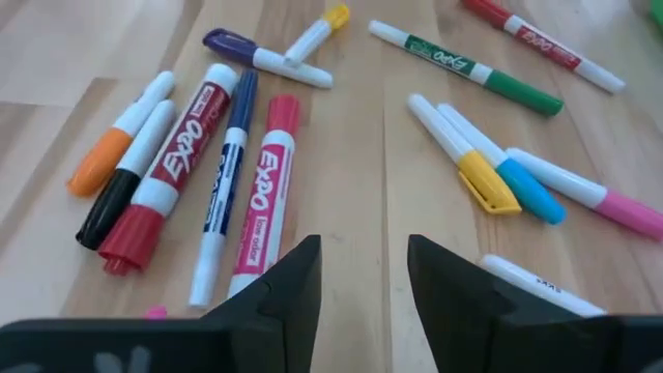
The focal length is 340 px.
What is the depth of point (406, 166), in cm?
18.2
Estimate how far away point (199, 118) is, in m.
0.169
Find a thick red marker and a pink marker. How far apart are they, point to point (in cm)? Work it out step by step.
Thick red marker: at (130, 244), depth: about 13.4 cm
Pink marker: at (265, 212), depth: about 14.3 cm
Offset across the image: about 5.4 cm
Depth offset = 14.3 - 13.4 = 0.9 cm
Total distance = sqrt(offset across the image^2 + depth offset^2) = sqrt(5.4^2 + 0.9^2) = 5.5 cm
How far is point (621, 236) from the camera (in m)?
0.168
